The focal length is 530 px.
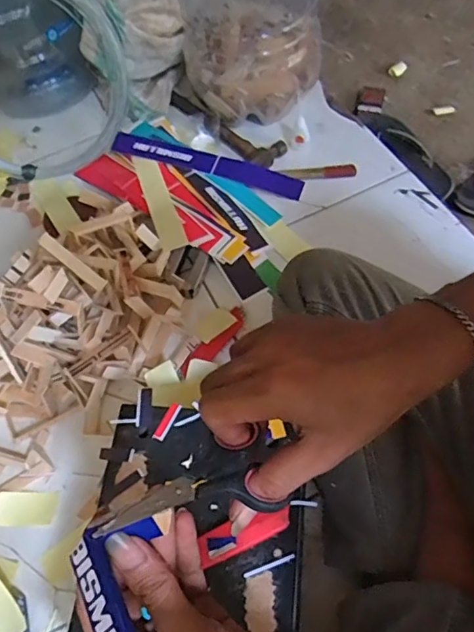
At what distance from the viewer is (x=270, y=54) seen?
89.4 cm

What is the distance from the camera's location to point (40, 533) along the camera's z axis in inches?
25.18

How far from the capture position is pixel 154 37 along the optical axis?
922mm

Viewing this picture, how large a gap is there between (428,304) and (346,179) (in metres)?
0.617

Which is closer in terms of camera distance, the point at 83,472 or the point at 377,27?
the point at 83,472

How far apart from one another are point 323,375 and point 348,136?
75.9 cm

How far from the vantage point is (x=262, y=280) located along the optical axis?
0.808 meters

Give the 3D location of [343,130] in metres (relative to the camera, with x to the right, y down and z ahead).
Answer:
(0.185, -0.323, 0.950)

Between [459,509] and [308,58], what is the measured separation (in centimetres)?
75.6

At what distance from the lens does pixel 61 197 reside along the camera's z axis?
92.7cm

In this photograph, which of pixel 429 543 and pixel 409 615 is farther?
pixel 429 543

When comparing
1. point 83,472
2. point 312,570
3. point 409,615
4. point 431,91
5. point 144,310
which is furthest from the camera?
point 431,91

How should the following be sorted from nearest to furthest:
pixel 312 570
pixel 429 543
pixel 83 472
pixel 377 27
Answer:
pixel 429 543
pixel 312 570
pixel 83 472
pixel 377 27

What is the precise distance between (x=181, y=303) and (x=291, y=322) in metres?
0.483

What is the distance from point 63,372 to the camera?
0.694m

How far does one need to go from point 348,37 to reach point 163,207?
0.794 meters

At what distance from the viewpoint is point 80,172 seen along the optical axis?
97.2 centimetres

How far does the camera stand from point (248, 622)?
454mm

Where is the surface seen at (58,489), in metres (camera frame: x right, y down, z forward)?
(-0.233, 0.226, 0.669)

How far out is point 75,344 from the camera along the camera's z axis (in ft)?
2.331

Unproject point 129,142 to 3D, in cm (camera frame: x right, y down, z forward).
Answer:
(-19.1, -30.5, 94.8)

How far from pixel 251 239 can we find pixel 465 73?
773mm

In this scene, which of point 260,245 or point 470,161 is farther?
point 470,161
